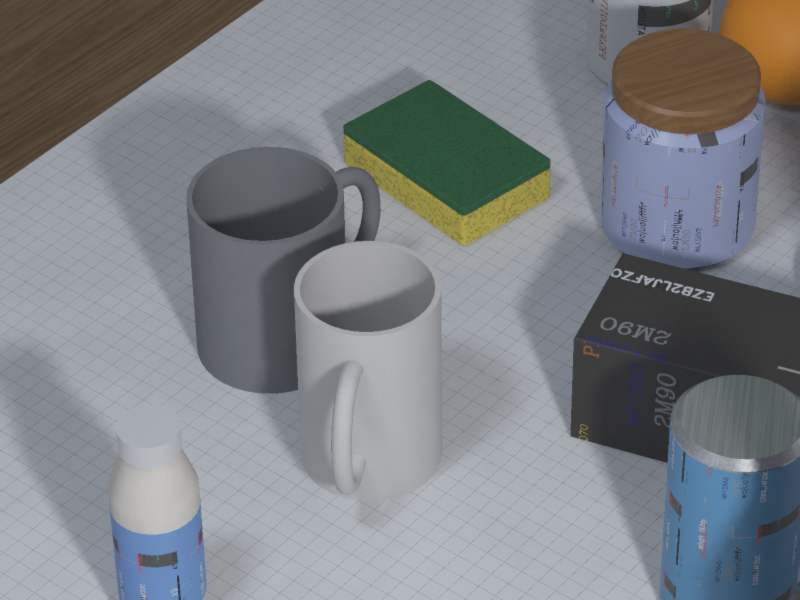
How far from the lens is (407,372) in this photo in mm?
1498

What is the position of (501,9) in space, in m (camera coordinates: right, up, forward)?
(0.062, 0.179, 1.876)

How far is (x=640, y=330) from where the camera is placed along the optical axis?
154.0cm

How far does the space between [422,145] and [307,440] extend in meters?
0.248

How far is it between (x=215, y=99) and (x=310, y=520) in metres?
0.362

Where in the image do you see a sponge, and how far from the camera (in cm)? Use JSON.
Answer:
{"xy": [447, 162], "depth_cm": 171.3}

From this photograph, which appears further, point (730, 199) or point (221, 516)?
point (730, 199)

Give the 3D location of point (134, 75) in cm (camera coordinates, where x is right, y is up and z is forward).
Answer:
(-29.2, 24.7, 335.3)

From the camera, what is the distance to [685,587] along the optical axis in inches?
57.19

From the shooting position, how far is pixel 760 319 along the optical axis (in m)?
1.546

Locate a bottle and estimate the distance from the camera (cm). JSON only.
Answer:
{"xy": [155, 510], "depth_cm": 141.9}

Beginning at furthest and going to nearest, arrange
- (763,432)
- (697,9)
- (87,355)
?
1. (697,9)
2. (87,355)
3. (763,432)

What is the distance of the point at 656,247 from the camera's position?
1669 mm

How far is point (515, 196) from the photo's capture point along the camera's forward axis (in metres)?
1.707

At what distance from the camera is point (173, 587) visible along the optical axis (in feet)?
4.765

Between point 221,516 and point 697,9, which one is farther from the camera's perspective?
point 697,9

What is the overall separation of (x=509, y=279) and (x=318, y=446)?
194mm

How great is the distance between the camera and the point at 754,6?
1.757 m

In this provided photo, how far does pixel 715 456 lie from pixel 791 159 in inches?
15.91
